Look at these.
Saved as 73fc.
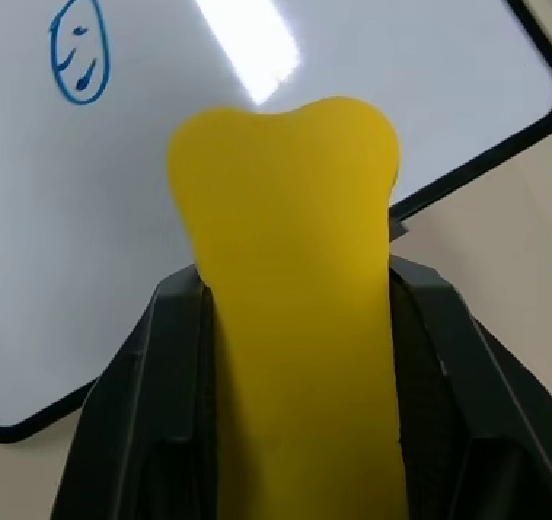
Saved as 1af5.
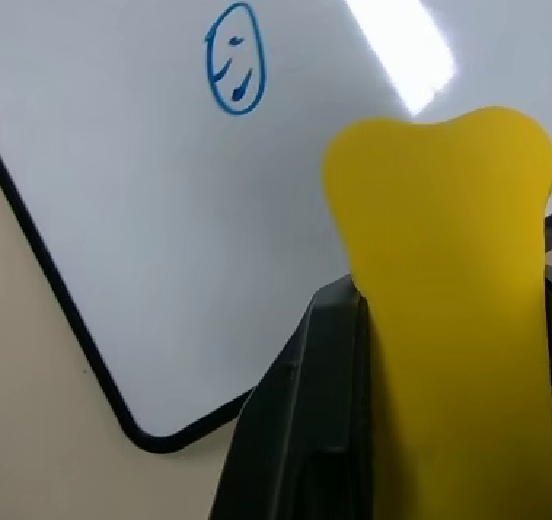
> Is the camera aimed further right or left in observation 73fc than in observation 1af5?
right
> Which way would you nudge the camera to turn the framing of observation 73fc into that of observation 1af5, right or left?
left
